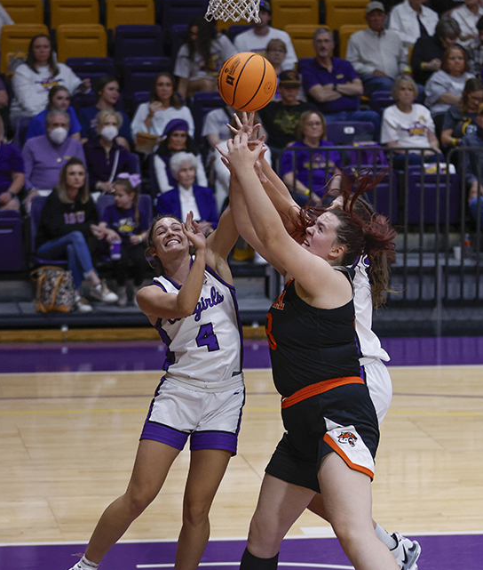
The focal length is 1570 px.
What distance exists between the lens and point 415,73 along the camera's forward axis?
64.9 ft

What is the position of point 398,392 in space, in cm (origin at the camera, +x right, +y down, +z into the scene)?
(120, 83, 1203)

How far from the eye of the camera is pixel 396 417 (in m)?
10.9

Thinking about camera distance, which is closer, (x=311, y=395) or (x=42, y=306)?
(x=311, y=395)

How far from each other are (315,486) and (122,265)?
32.0 ft

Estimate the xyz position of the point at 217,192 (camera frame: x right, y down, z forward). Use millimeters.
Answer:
(-253, -955, 16186)

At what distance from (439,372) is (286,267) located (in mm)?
8065

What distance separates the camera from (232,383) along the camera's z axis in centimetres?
635

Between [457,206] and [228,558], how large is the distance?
32.9 ft

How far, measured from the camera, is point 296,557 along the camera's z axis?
6.98 m

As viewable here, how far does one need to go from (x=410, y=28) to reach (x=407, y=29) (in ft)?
0.17

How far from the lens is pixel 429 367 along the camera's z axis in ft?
44.0

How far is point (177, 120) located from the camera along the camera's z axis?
626 inches

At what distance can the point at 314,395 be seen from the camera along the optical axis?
18.0 feet

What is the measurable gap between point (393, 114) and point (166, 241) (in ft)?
36.6

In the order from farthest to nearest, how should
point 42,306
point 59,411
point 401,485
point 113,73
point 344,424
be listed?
point 113,73 > point 42,306 > point 59,411 > point 401,485 > point 344,424

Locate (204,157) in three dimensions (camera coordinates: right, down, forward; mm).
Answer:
(-397, -1369, 16879)

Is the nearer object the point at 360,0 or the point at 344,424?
the point at 344,424

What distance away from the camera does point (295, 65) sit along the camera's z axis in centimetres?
1882

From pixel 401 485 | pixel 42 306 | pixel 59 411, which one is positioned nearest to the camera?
pixel 401 485

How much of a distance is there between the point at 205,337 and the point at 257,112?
10.8m

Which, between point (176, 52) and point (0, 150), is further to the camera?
point (176, 52)

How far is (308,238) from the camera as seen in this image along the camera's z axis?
578 cm
